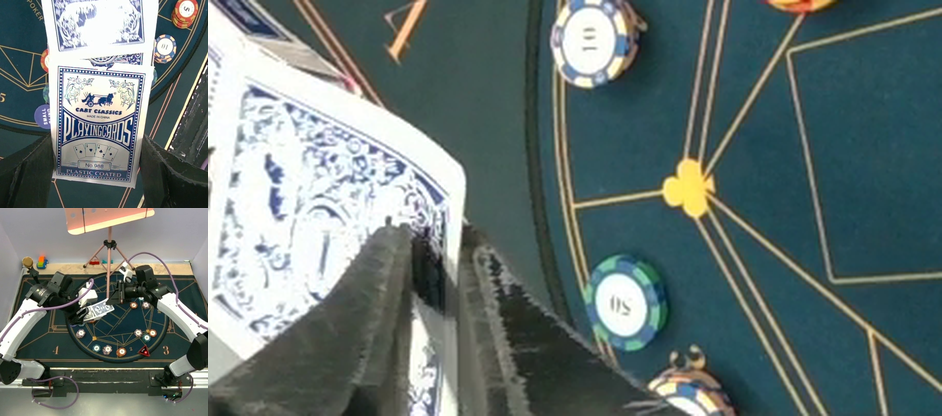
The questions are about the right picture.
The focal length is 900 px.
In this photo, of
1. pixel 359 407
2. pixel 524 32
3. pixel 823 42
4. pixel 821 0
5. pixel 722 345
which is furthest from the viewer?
pixel 524 32

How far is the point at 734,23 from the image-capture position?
367 millimetres

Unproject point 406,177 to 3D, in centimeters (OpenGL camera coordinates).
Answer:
(-2.8, 0.5, -14.8)

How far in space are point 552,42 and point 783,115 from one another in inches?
4.20

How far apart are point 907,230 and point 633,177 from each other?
0.12 m

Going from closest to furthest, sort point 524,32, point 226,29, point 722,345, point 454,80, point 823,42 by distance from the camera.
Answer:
point 226,29
point 823,42
point 722,345
point 524,32
point 454,80

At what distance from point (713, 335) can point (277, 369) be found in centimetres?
31.7

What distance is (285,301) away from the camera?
6.88 inches

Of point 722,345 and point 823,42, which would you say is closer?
point 823,42

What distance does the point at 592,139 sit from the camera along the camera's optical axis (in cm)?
41.9

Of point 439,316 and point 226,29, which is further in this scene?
point 226,29

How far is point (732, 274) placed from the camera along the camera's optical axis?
0.38 metres

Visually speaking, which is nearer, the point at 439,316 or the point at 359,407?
the point at 359,407

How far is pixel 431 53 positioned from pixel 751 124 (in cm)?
19.9

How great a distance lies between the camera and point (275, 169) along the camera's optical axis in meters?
0.18

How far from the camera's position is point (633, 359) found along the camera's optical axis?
41.5cm

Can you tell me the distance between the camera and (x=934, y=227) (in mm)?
328

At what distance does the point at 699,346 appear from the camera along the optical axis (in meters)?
0.39

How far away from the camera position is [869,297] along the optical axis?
0.34m

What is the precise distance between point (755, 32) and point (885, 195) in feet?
0.26

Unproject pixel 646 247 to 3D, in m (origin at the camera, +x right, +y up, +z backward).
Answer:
(0.029, -0.017, -0.405)

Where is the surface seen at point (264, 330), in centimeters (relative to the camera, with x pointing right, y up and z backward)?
(-6.4, -2.5, -17.9)
